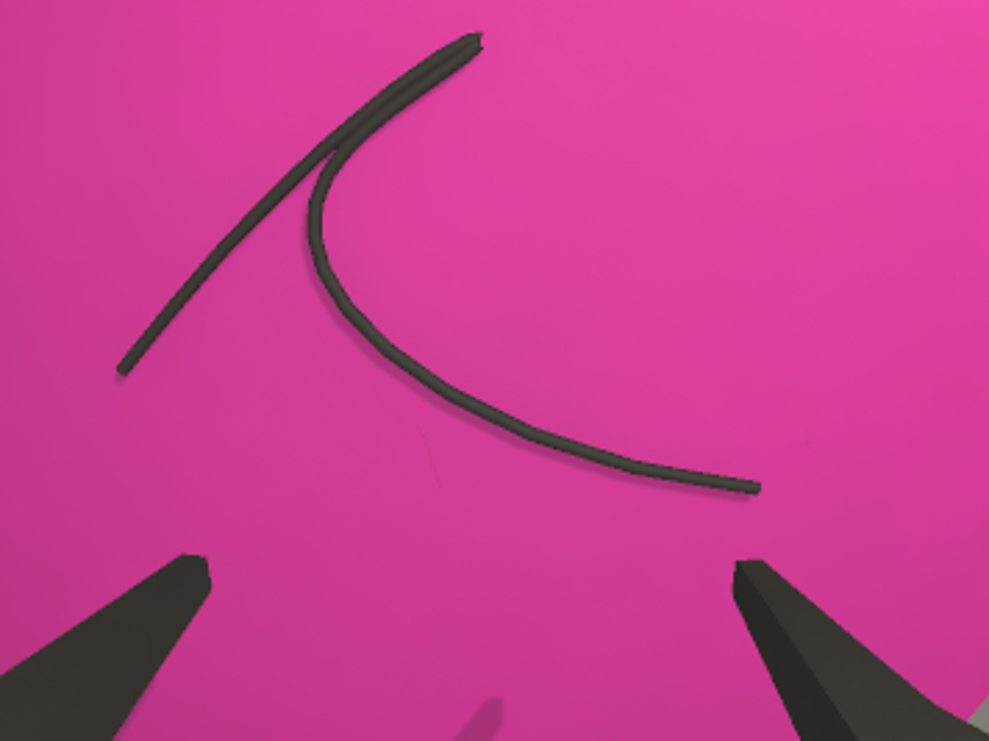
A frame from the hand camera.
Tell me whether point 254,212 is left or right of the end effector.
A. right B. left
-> B. left
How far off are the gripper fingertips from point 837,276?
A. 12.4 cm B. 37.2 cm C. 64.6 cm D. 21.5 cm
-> A. 12.4 cm
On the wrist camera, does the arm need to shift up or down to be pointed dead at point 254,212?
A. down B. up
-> B. up
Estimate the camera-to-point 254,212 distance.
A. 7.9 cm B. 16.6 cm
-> B. 16.6 cm
